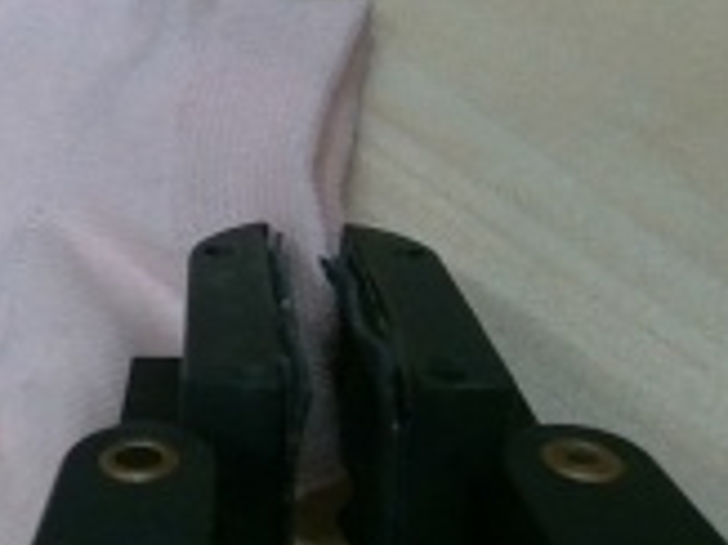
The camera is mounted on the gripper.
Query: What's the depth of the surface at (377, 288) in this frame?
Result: Roughly 8.5 cm
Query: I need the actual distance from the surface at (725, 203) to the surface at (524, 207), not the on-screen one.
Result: Roughly 2.3 cm
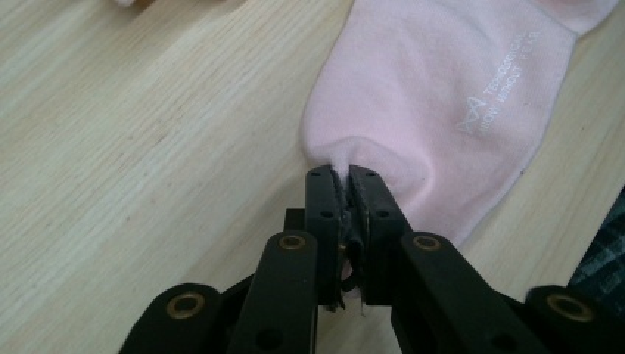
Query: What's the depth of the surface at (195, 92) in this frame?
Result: Roughly 11.9 cm
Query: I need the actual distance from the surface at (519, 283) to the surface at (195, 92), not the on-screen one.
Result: Roughly 13.7 cm
